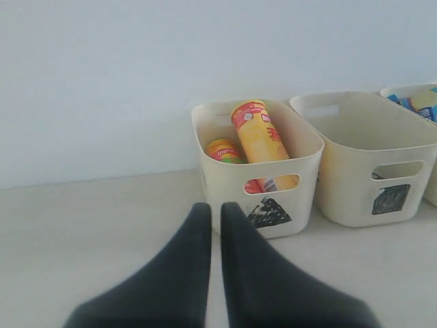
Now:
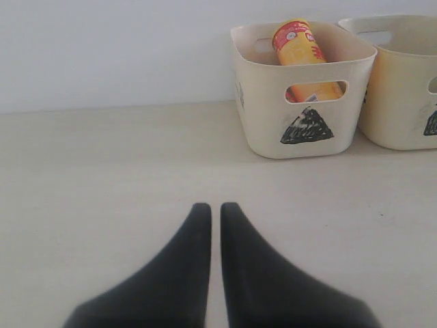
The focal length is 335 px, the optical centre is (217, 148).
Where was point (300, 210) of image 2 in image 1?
hidden
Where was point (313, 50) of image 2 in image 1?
[269, 132]
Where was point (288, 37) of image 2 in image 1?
[245, 118]
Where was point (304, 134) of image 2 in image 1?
[264, 220]
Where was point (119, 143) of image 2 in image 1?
[82, 229]
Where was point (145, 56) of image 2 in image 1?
[108, 134]
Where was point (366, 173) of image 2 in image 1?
[323, 255]
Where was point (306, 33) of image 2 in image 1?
[262, 114]
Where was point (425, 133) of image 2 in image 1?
[373, 213]
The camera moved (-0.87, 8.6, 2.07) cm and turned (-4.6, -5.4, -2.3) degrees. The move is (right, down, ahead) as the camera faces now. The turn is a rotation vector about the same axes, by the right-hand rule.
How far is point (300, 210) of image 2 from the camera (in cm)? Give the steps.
Match in image 1: hidden, so can't triangulate
Depth by eye ≈ 39.2 cm
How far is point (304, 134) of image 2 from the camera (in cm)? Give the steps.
Match in image 1: (264, 220)
Lens distortion: small
With the camera's turn undone = (264, 220) rotated by (4.6, 5.4, 2.3) degrees = (293, 196)
Disparity in y = 196 - 134 = 62 px
Pixels from centre = 196 - 148 = 48 px
Depth = (focal length × move down - pixels from centre × move ahead) / disparity = (335 × 8.6 - 48 × 2.07) / 62 = (2881 - 99.36) / 62 = 2781.64 / 62 = 44.9 cm
